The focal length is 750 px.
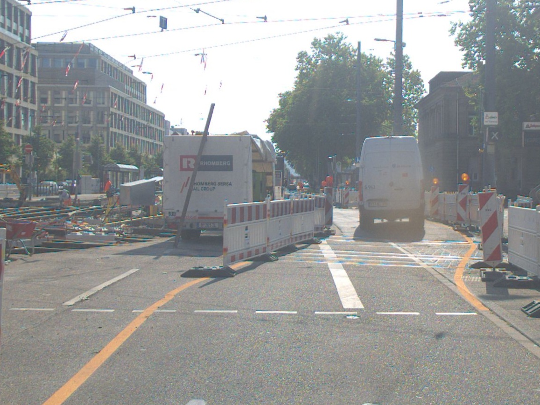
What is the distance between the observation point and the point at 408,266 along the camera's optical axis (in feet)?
42.4

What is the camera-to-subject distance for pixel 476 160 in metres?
67.5

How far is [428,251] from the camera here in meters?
15.7

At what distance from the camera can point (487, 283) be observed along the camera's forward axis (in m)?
11.1

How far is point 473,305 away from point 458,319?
0.85 m

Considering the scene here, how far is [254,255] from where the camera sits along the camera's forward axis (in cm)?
1306

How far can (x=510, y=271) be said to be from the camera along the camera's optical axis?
11407mm

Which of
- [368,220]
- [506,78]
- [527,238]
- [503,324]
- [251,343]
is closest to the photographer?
[251,343]

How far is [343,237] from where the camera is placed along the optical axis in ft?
64.9

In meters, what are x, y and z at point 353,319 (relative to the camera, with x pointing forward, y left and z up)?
(8.18, -0.91, -1.22)

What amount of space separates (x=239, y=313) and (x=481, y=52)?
58456mm

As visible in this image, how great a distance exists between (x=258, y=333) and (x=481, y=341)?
215 centimetres

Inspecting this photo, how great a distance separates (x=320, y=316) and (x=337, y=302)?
847mm

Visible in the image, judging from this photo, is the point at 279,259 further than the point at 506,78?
No

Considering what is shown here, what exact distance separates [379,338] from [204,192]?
10.4m

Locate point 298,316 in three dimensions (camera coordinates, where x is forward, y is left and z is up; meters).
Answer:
(8.31, -0.32, -1.19)

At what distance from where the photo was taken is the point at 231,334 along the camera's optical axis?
7.57m

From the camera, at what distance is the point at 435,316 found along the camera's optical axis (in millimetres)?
8364

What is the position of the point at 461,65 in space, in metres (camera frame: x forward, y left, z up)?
(64.90, -16.77, 11.46)

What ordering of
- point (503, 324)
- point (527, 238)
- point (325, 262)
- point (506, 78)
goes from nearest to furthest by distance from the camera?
point (503, 324) → point (527, 238) → point (325, 262) → point (506, 78)

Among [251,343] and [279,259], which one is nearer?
[251,343]

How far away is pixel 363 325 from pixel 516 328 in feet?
5.25

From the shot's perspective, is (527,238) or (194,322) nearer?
(194,322)
